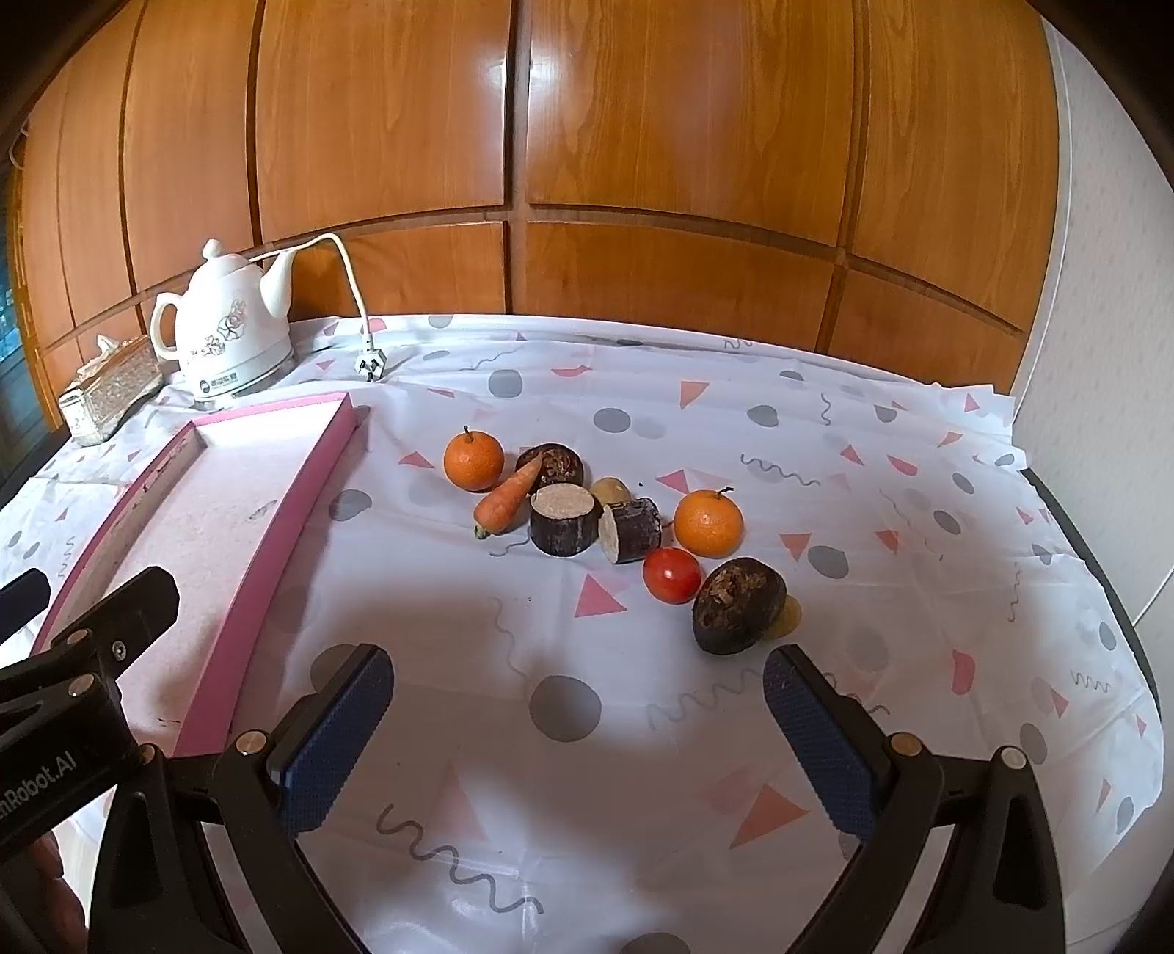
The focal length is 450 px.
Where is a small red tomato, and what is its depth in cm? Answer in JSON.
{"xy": [670, 568], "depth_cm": 21.8}
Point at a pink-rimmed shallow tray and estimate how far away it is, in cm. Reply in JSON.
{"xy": [218, 511], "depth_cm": 24.9}
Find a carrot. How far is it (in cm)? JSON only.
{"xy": [499, 505], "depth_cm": 24.9}
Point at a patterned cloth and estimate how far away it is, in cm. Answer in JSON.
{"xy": [564, 780], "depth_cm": 15.0}
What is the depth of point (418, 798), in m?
0.138
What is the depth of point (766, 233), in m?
0.405
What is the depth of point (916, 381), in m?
0.471
